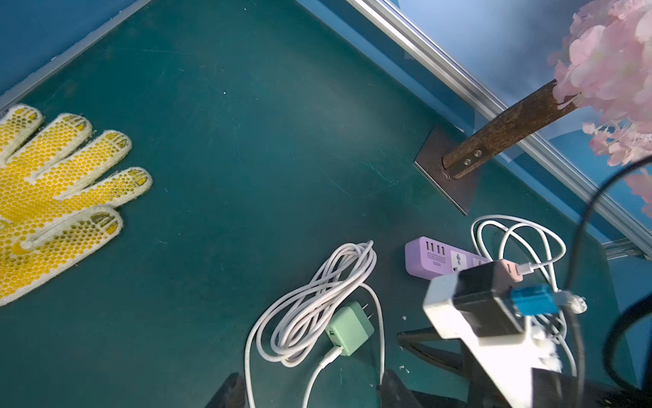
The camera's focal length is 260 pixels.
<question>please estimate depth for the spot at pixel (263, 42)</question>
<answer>approximately 42.8cm</answer>
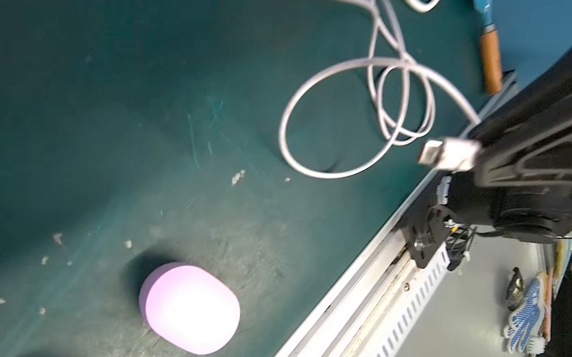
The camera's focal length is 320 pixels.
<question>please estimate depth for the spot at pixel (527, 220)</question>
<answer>approximately 29.0cm</answer>
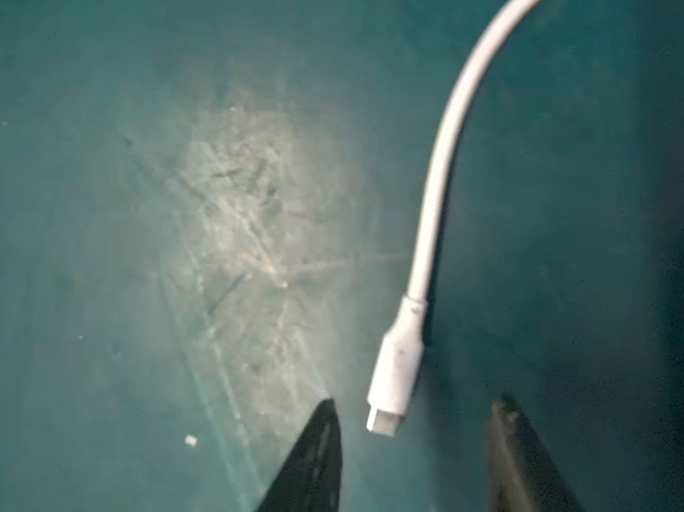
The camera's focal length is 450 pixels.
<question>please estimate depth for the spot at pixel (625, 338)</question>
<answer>approximately 11.9cm</answer>
